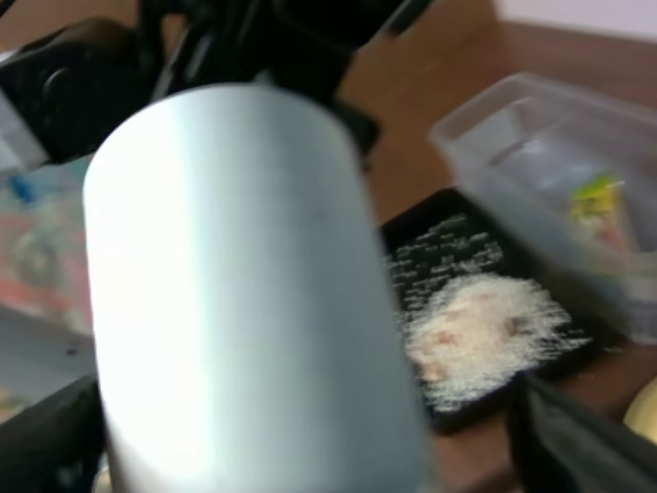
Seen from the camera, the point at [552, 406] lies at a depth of 8 cm.
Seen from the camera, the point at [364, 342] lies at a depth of 8 cm.
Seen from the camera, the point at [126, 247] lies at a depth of 8 cm.
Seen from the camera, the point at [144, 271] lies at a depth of 8 cm.
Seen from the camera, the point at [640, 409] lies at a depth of 34 cm.
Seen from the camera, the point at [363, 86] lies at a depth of 99 cm.
